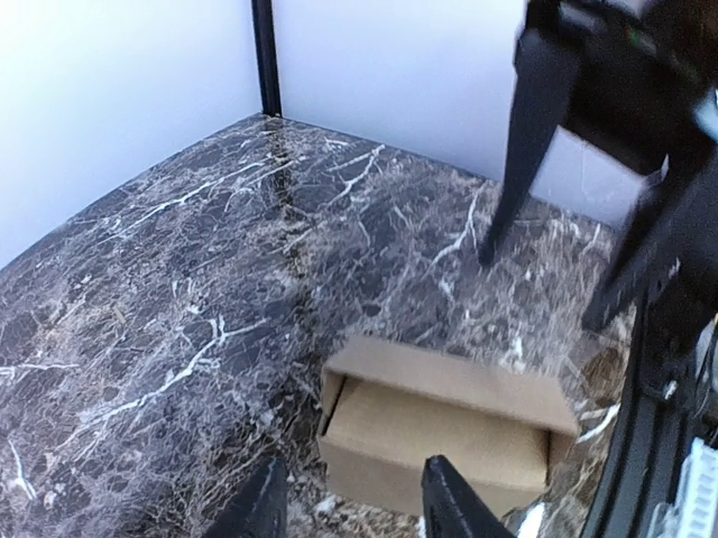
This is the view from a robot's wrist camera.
(1) What's the camera's distance to the surface at (132, 94)? No need to be exact.
Solution: 0.51 m
(2) I'm trying to figure out if the surface at (281, 457) or the surface at (278, 70) is closer to the camera. Which?
Solution: the surface at (281, 457)
(3) Which is further into the scene, the surface at (472, 66) or the surface at (449, 296)?
Solution: the surface at (472, 66)
(4) Camera-wise, the surface at (294, 414) or the surface at (406, 213), which is closer?
Solution: the surface at (294, 414)
